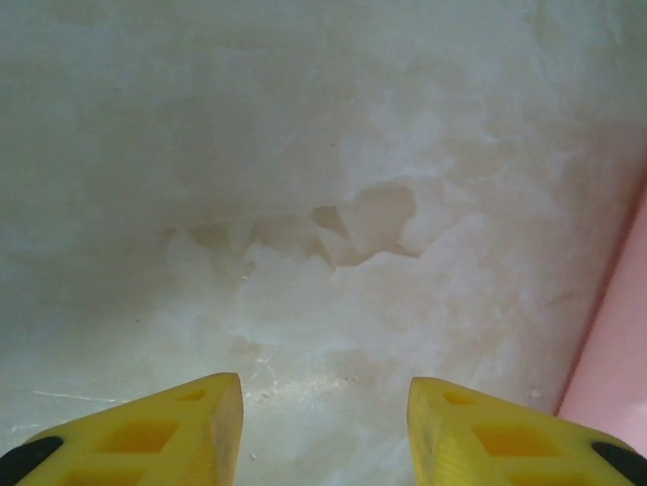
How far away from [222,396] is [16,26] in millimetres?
90

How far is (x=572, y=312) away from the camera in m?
0.204

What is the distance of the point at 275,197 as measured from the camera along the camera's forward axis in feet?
0.414

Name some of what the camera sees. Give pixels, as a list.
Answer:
- pink sheet (636, 345)

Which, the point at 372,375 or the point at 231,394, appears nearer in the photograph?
the point at 231,394

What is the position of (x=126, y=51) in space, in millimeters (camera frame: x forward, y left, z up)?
(102, 48, 46)

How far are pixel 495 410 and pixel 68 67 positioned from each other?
0.378ft

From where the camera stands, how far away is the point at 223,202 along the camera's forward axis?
0.119 m

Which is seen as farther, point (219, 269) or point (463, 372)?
point (463, 372)

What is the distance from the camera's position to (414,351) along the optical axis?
162 millimetres

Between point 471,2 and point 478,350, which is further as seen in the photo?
point 478,350

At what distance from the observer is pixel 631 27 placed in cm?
18.6

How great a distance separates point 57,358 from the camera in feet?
0.352

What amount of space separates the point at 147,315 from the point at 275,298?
0.120 feet

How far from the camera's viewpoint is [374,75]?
134mm

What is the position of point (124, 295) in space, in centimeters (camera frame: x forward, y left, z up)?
(11.2, 5.2, -1.4)

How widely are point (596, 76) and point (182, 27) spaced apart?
171 mm

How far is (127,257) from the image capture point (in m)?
0.111
